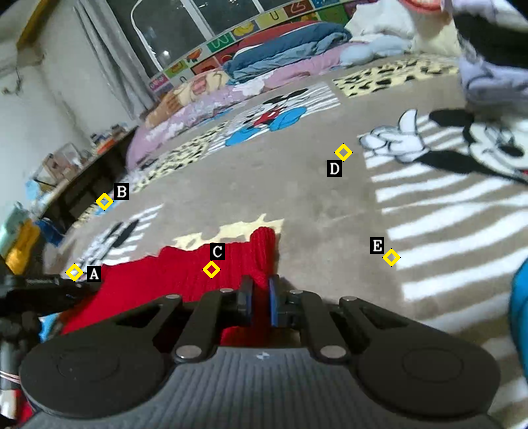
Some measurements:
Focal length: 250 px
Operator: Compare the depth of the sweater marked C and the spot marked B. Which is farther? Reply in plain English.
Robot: The spot marked B, by depth.
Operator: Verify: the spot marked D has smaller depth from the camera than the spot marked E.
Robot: no
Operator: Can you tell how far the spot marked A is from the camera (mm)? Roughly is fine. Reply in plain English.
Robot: About 392 mm.
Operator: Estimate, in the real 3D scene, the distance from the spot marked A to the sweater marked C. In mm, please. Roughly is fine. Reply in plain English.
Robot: Somewhere around 421 mm.
